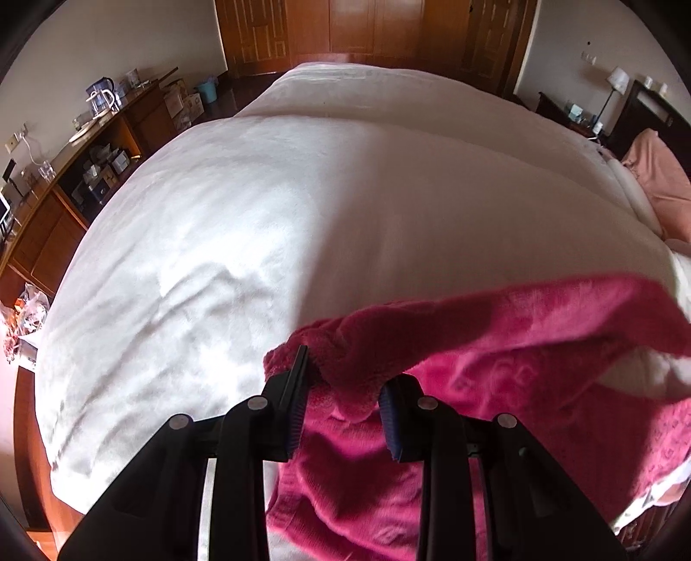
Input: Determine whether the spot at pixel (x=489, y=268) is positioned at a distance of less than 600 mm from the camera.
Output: yes
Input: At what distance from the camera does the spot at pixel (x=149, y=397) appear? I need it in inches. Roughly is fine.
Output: approximately 10 in
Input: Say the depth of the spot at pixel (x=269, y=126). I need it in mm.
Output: approximately 396 mm
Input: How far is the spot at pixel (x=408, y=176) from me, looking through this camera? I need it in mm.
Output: approximately 358 mm
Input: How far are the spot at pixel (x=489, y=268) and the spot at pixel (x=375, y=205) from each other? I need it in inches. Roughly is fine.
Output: approximately 7 in
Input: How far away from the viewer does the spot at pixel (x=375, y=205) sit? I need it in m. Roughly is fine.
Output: approximately 0.34 m
